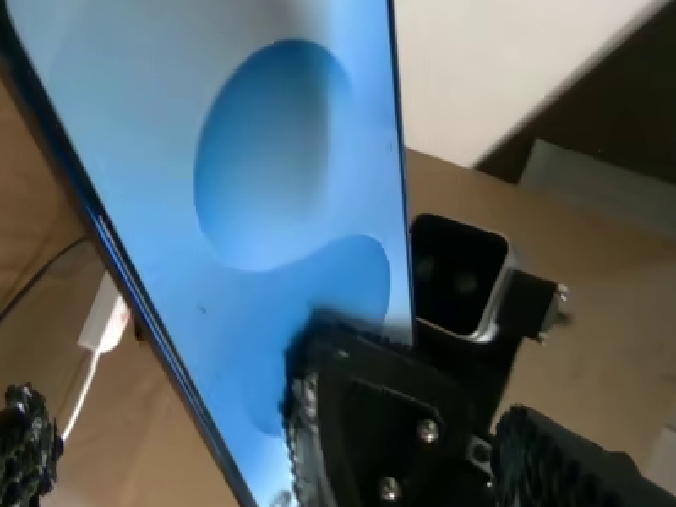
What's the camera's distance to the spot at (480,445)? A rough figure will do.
roughly 190 mm
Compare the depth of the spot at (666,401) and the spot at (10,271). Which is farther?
the spot at (666,401)
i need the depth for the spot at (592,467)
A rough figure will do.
roughly 77 mm
